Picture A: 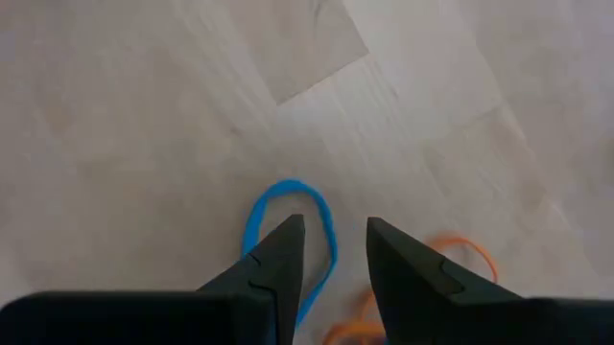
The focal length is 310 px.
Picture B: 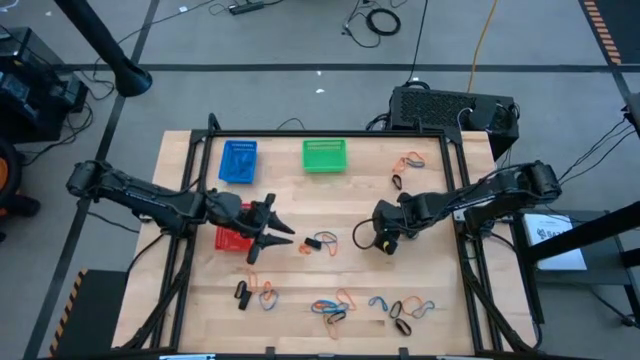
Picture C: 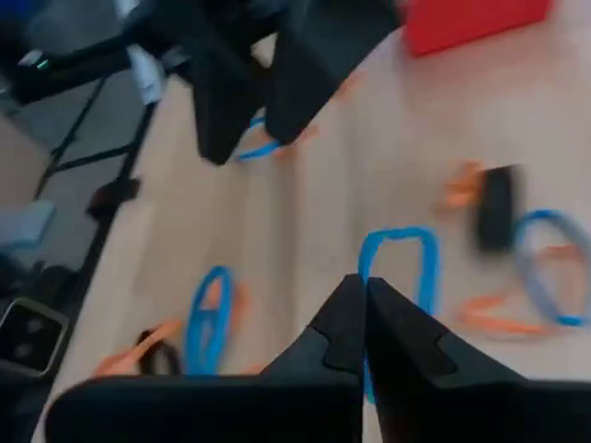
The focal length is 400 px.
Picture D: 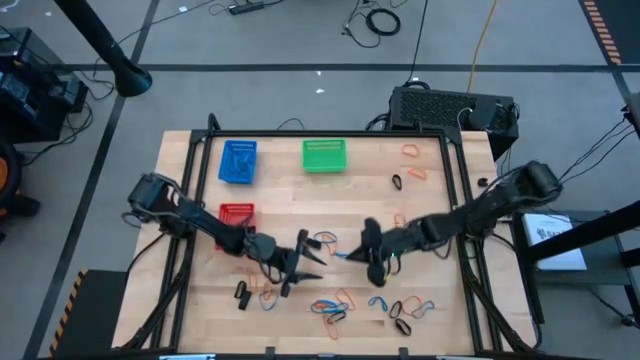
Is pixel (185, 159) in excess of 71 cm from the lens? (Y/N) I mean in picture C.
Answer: N
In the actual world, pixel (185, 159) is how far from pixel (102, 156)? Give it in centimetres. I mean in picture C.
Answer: 204.6
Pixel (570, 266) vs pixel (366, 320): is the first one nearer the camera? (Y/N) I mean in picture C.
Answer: N
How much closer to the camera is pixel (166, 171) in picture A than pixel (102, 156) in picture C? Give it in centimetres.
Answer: 207.2
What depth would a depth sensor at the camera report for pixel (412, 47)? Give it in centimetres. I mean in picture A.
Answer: 14.3
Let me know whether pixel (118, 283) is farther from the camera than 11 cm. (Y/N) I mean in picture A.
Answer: Y
